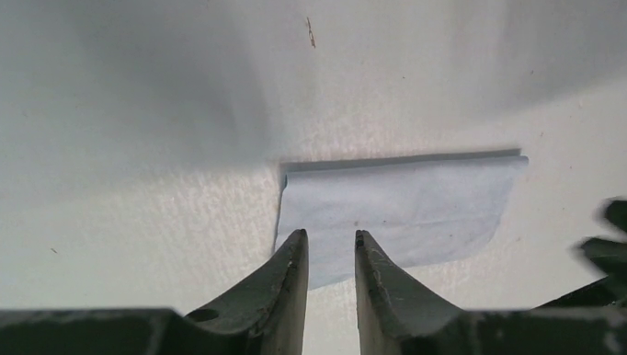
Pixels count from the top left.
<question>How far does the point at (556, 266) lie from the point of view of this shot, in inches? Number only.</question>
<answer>11.2</answer>
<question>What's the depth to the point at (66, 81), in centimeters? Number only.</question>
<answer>13.0</answer>
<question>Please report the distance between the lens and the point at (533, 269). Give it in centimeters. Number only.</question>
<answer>27.5</answer>
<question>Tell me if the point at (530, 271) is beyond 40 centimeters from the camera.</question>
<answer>No</answer>
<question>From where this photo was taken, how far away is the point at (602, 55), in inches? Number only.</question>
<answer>7.8</answer>
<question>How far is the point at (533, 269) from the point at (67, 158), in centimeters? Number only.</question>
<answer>28.9</answer>
